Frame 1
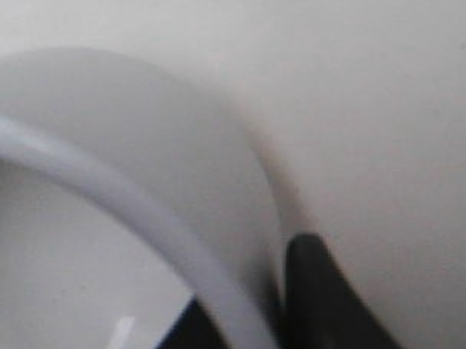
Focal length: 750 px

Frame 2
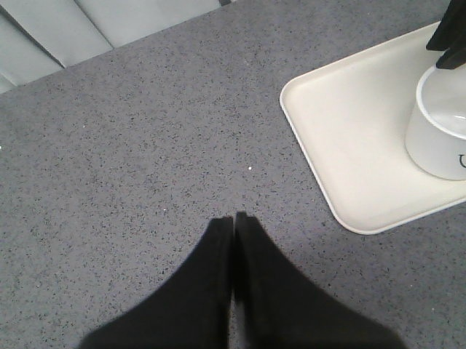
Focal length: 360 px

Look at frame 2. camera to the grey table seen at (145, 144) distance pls Around 48.5 cm.
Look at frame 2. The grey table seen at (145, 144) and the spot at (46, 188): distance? roughly 14.6 cm
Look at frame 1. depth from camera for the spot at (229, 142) About 19.3 cm from the camera.
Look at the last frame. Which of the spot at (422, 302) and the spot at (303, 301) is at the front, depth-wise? The spot at (303, 301) is closer.
